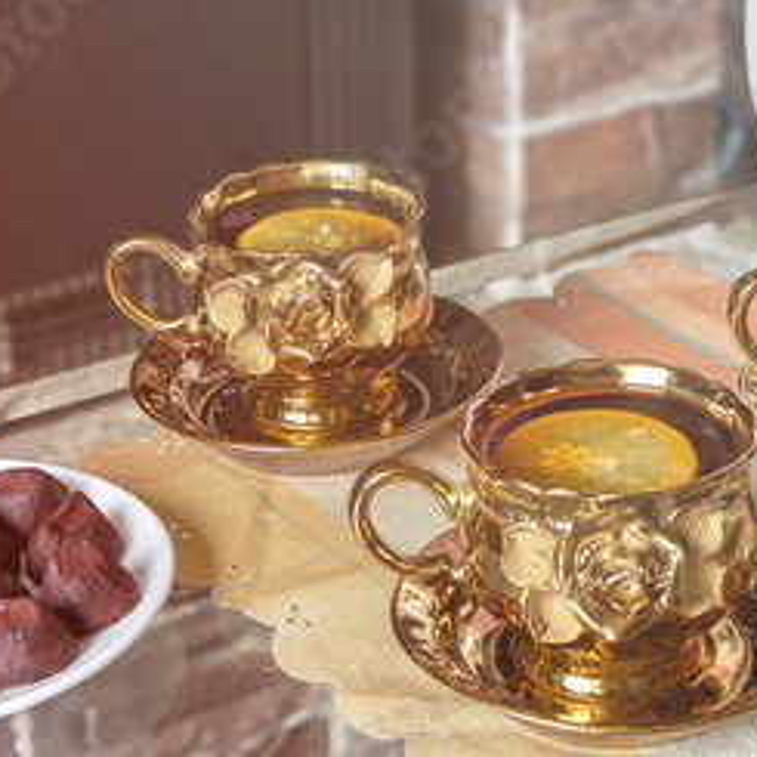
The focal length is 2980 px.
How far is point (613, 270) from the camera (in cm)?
124.3
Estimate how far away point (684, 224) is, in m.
1.31
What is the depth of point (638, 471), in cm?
90.6
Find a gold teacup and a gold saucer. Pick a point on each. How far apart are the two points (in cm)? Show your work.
Gold teacup: at (594, 523), depth ≈ 87.0 cm
Gold saucer: at (709, 699), depth ≈ 89.7 cm
Offset in the image plane ≈ 6.6 cm
Depth offset = 89.7 - 87.0 = 2.7 cm
Total distance = √(offset in the image plane² + depth offset²) = √(6.6² + 2.7²) = 7.1 cm
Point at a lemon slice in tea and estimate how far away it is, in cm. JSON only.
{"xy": [597, 452], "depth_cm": 91.7}
